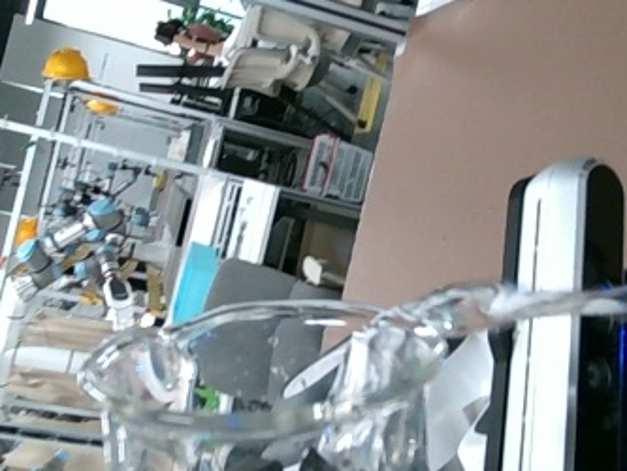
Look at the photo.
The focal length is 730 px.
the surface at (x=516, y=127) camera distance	34.8 inches.
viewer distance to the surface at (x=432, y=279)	40.8 inches.
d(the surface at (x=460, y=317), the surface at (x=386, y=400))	5.3 inches.
